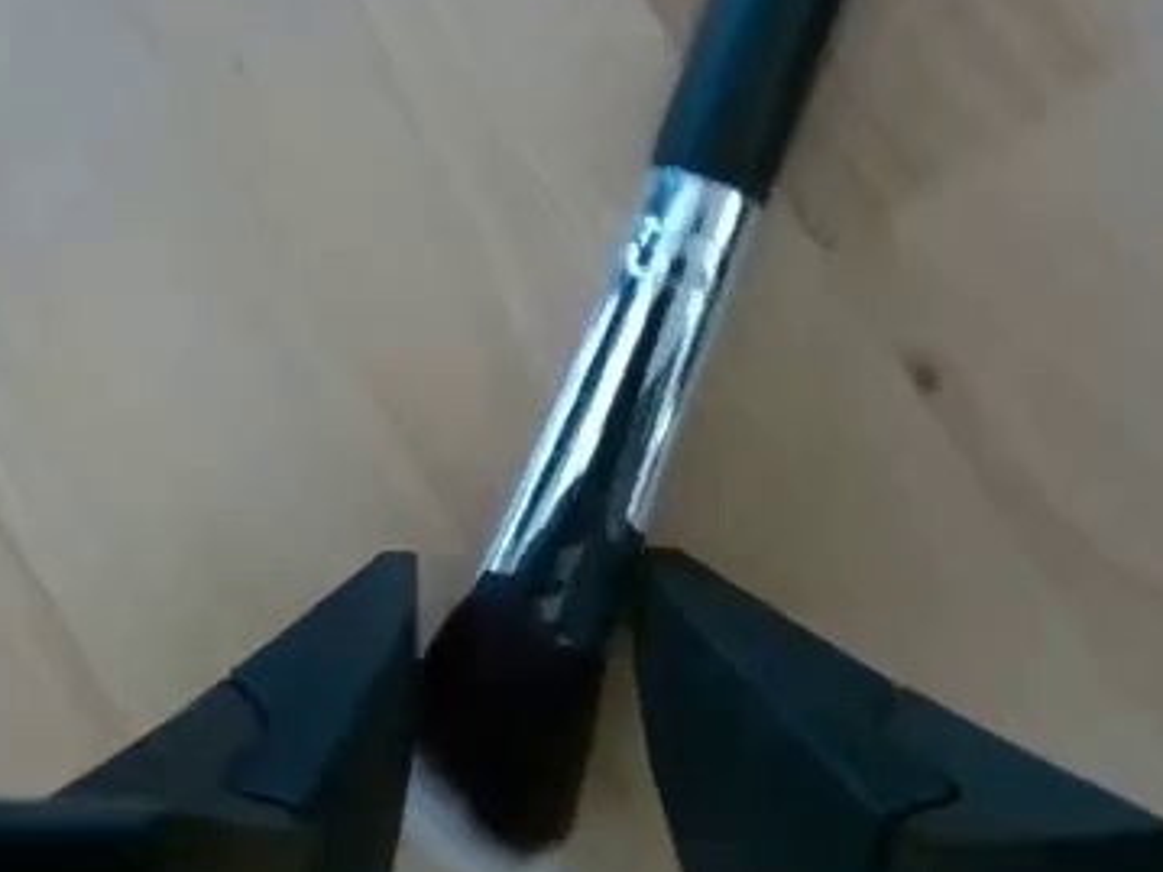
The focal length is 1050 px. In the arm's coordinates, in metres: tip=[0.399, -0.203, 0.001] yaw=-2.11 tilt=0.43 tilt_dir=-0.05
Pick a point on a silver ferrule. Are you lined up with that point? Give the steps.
Silver ferrule: at (630, 384)
Spot straight below the gripper: (531, 604)
Error right in the picture: about 0.010 m
Error up in the picture: about 0.022 m
Picture right, in the arm's axes = (cos(yaw), sin(yaw)) = (cos(-2.11), sin(-2.11)) = (-0.513, -0.858)
Picture up, in the arm's axes = (-sin(yaw), cos(yaw)) = (0.858, -0.513)
Move = error right * picture right + error up * picture up = 0.010 * (-0.513, -0.858) + 0.022 * (0.858, -0.513) = (0.014, -0.020) m
New position = tip + move = (0.399, -0.203) + (0.014, -0.020) = (0.413, -0.223) m
Distance to move = sqrt(0.014^2 + (-0.020)^2) = 0.024 m
Lined up (within 0.02 m)? 0.024 >= 0.02, so no
